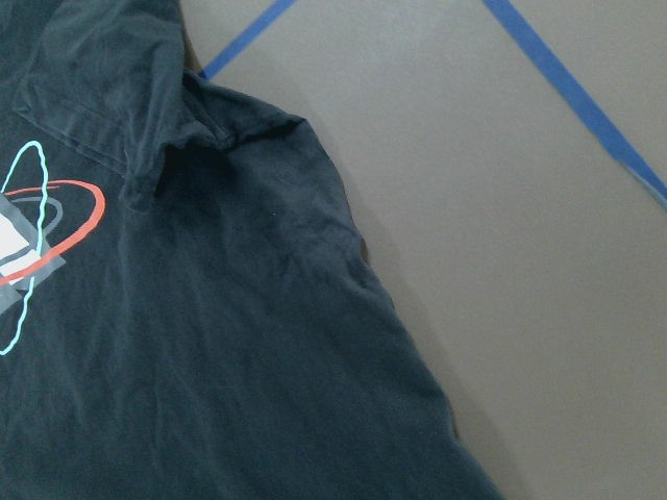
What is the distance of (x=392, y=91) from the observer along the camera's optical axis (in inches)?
10.63

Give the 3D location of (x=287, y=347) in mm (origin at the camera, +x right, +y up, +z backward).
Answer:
(-27, -56, -274)

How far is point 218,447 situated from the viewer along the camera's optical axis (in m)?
0.283

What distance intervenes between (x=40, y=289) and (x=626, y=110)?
38.4cm

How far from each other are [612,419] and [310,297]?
6.22 inches

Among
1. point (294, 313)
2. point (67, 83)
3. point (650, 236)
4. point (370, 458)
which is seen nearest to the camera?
point (650, 236)

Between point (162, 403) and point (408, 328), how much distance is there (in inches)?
6.33

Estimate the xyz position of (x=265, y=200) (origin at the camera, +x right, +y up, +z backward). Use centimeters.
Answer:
(-4.1, 2.8, -28.5)

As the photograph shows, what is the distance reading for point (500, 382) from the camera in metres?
0.238

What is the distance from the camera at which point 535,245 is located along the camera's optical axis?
0.779 feet

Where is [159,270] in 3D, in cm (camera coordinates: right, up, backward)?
(-11.2, -1.4, -30.9)

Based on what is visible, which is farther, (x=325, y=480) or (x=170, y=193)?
(x=170, y=193)

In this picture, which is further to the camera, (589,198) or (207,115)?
(207,115)

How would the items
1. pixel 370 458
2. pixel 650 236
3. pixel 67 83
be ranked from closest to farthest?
pixel 650 236 < pixel 370 458 < pixel 67 83

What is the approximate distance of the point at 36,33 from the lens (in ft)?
1.226

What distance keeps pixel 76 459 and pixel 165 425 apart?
0.074 m

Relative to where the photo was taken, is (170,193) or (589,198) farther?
(170,193)

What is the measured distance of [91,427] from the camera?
0.313m

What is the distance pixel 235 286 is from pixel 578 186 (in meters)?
0.193

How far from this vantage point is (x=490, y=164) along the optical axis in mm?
248

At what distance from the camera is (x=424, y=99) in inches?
10.35

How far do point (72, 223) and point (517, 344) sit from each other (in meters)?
0.304

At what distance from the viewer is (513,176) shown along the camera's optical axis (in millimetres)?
243
